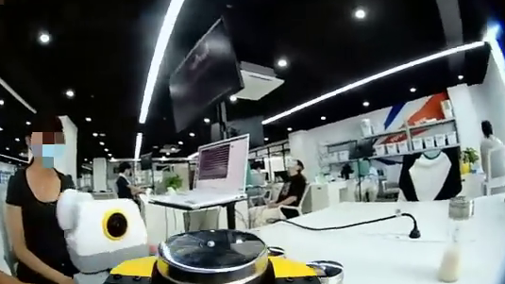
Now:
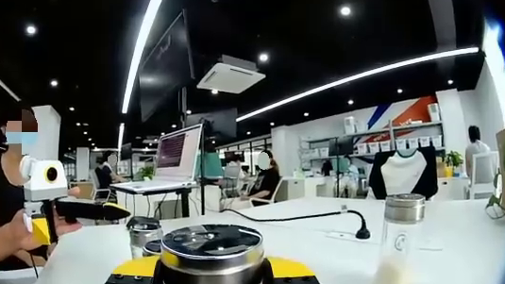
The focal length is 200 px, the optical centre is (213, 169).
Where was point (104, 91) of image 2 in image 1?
[121, 101]
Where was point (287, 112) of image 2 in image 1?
[304, 117]
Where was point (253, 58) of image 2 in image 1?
[271, 64]
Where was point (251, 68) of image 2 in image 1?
[270, 74]
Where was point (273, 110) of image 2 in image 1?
[290, 116]
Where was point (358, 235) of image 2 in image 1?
[411, 235]
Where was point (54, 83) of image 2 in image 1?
[70, 93]
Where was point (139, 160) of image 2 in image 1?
[156, 170]
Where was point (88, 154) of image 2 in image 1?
[105, 164]
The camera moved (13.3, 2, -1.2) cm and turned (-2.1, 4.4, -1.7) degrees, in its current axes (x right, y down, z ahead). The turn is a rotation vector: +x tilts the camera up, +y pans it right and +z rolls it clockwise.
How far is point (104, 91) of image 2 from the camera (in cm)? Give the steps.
Match in image 1: (121, 101)
Lens distortion: too large to triangulate
Depth by eye ≈ 365.6 cm
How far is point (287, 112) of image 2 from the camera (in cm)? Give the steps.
Match in image 1: (304, 117)
Lens distortion: too large to triangulate
Depth by eye ≈ 498.8 cm
